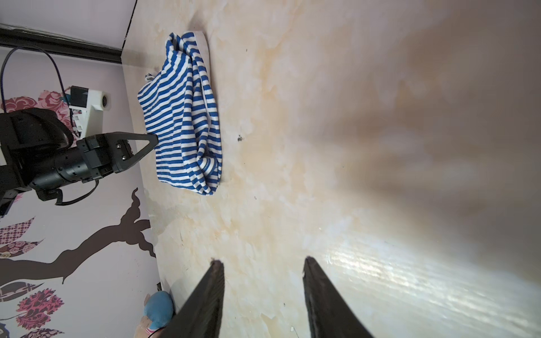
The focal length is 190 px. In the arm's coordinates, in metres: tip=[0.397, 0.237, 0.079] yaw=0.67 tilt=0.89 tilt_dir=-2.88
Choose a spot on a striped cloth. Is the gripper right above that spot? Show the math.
Striped cloth: at (184, 116)
Where the gripper would land: (327, 225)
Offset right in the image ≈ -0.174 m
Offset up in the image ≈ 0.079 m
Image right, in the arm's axes = (cos(yaw), sin(yaw)) = (cos(0.67), sin(0.67)) = (0.784, 0.621)
Image up, in the arm's axes = (-sin(yaw), cos(yaw)) = (-0.621, 0.784)
Move = offset right × image right + offset up × image up = -0.174 × (0.784, 0.621) + 0.079 × (-0.621, 0.784) = (-0.185, -0.046) m
New position = tip + move = (0.397, 0.237) + (-0.185, -0.046) = (0.212, 0.191) m
Length of the move = √((-0.185)² + (-0.046)²) = 0.191 m
Lined up (within 0.02 m)? 0.191 ≥ 0.02, so no
